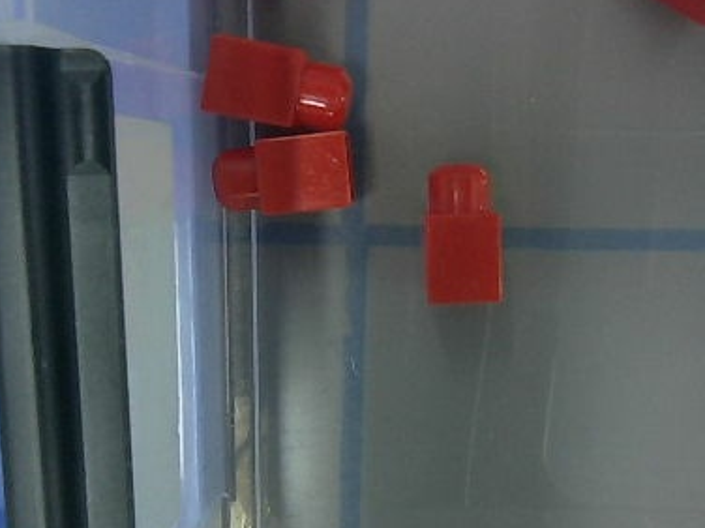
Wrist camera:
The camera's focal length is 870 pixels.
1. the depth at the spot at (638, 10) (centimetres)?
Looks like 38.1 centimetres.
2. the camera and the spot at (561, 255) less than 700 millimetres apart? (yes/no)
yes
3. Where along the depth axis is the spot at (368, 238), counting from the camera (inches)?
It's 15.5 inches away.
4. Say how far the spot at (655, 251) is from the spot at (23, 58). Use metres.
0.285 metres or so.
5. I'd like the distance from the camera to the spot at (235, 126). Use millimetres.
The spot at (235, 126) sits about 369 millimetres away.
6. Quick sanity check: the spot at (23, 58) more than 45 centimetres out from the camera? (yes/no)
no
